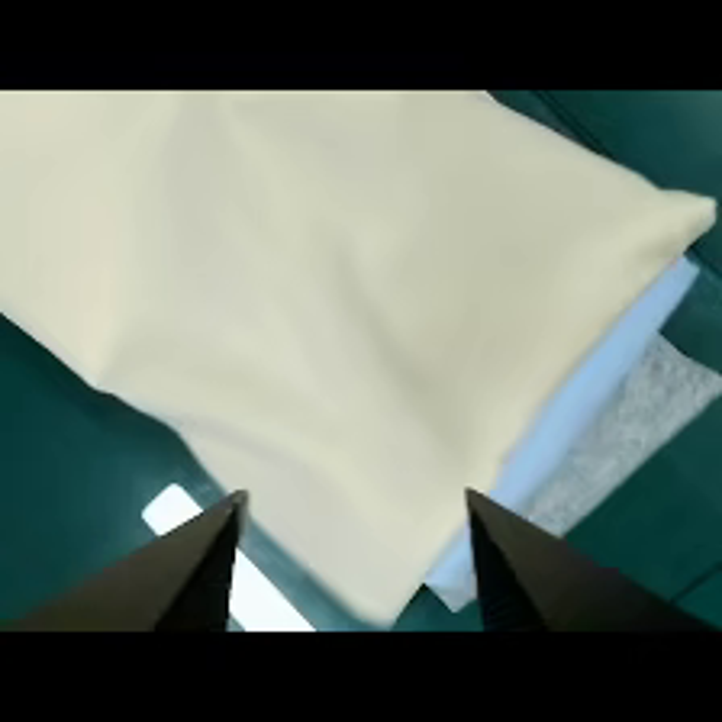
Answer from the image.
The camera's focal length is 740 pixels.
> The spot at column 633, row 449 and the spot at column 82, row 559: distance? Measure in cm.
30.0 centimetres
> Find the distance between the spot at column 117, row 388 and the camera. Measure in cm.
38.3 centimetres
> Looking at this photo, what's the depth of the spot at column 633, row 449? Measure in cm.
36.2 centimetres
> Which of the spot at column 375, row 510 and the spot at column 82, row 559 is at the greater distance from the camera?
The spot at column 82, row 559
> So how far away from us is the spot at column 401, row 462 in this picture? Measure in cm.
36.0 centimetres
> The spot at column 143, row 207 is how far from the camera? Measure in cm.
37.2 centimetres
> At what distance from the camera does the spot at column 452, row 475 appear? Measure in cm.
35.7 centimetres
